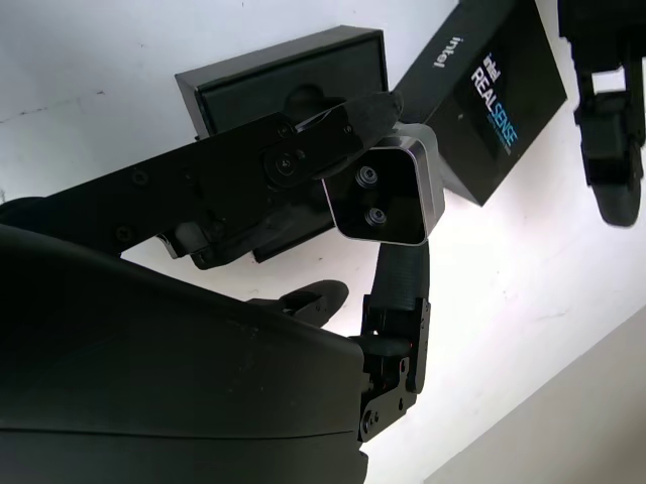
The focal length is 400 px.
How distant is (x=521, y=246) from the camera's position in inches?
15.02

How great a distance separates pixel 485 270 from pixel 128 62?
0.322 meters

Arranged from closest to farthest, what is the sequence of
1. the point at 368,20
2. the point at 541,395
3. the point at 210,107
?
the point at 210,107 < the point at 368,20 < the point at 541,395

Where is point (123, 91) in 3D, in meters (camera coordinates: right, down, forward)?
(-0.091, -0.067, 0.173)

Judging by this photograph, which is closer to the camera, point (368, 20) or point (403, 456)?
point (368, 20)

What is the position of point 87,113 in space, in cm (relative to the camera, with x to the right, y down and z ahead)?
(-10.5, -5.6, 16.9)

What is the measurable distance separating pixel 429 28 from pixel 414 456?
1.465 ft

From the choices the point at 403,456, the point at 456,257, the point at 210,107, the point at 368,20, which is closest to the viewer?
the point at 210,107

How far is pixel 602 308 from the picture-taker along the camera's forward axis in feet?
1.824

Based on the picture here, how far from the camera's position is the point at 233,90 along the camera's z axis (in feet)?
0.519

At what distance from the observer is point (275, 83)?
0.547ft

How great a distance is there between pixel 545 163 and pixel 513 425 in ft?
1.252

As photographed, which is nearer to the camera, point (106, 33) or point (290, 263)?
point (106, 33)

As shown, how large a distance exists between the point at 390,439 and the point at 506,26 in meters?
0.387

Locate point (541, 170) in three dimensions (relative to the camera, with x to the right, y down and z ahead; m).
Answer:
(0.185, -0.064, 0.348)

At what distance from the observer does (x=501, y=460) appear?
521 millimetres

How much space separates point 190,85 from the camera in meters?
0.157

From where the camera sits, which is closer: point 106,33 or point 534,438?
point 106,33

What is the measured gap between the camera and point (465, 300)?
0.375m

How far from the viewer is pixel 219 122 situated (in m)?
0.160

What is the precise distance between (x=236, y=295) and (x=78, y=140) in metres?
0.122

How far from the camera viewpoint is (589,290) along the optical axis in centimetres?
50.6
